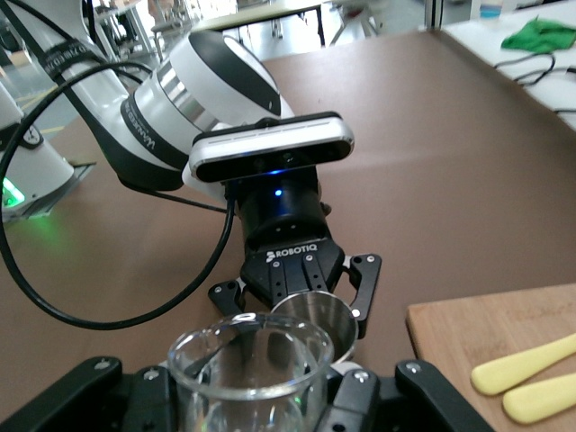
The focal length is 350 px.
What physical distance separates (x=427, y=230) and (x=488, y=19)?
38.27 inches

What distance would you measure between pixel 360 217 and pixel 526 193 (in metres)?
0.220

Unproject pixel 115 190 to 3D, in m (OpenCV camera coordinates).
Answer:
(-0.344, -0.054, 0.683)

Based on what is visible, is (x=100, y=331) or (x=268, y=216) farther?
(x=100, y=331)

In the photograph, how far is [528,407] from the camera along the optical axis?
25.2 centimetres

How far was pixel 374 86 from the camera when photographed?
32.62 inches

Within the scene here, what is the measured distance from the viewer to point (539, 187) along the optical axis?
0.459 m

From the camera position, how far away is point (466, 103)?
67.7 centimetres

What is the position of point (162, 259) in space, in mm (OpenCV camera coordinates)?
(-182, 60, 495)

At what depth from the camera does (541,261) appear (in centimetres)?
37.1

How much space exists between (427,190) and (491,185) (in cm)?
8.6

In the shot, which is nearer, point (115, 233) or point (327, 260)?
point (327, 260)

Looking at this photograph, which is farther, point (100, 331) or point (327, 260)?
point (100, 331)

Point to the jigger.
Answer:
(315, 317)

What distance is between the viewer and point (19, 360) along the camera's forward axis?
40.7 centimetres

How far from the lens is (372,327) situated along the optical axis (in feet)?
1.156

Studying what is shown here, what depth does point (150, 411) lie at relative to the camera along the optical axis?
92 millimetres

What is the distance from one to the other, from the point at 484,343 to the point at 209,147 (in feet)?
0.918
